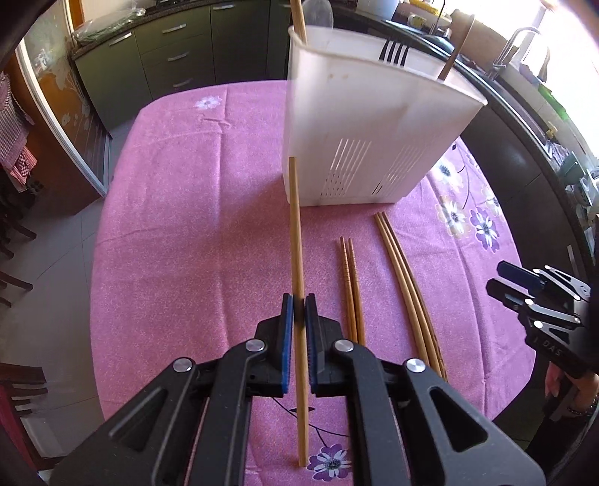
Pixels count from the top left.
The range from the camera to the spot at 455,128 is 12.8cm.
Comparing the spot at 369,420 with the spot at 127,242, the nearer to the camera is the spot at 369,420.
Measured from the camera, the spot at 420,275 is 21.5cm away.
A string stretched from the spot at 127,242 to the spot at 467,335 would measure 38.5cm.
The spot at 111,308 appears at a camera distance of 16.5cm.
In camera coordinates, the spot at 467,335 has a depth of 19.4cm.
